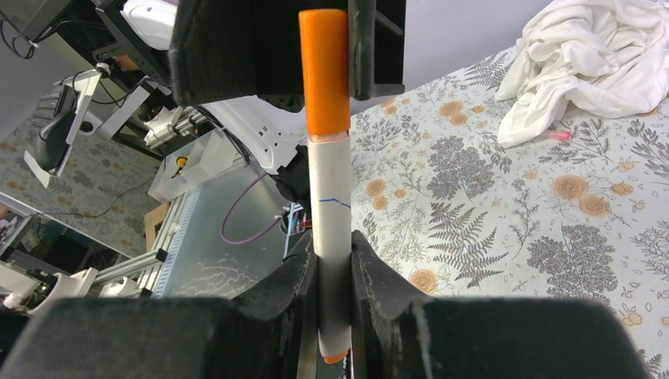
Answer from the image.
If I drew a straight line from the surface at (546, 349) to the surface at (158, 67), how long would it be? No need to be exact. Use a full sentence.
The distance from the surface at (546, 349) to the surface at (158, 67) is 49cm.

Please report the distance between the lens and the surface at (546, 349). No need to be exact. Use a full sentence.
The image puts the surface at (546, 349) at a depth of 3cm.

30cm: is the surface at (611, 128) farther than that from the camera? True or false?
True.

